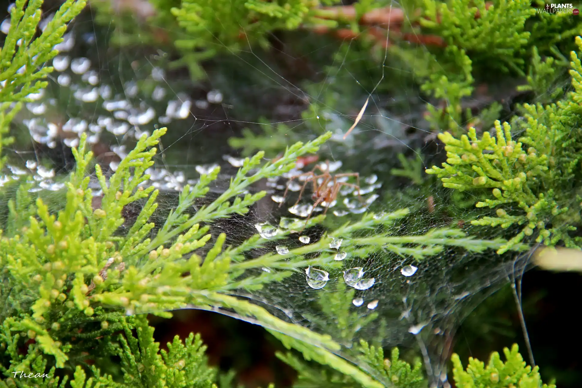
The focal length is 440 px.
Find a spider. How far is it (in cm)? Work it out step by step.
Position in the image: (322, 186)
Edge pixels: (283, 195), (359, 179)
Span in pixels = sqrt((359 - 283)^2 + (195 - 179)^2) = 78 px
Actual span ≈ 2.6 cm
Distance from the camera = focal length * actual span / span in pixels = 440 * 2.6 / 78 = 14.7 cm
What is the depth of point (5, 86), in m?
0.110
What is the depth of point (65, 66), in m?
0.186
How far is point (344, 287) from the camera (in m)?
0.120
